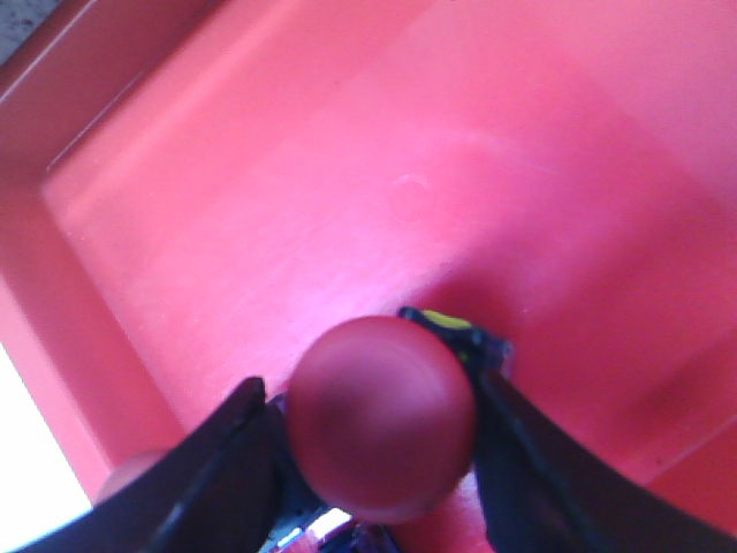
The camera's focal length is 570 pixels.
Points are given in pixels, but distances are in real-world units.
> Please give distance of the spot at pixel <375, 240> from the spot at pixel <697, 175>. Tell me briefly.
Estimated: 9 centimeters.
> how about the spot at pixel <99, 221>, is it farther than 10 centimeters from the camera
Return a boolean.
true
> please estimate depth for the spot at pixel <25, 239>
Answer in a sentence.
The depth is 21 centimeters.
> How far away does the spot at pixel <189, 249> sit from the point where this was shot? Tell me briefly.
About 21 centimeters.
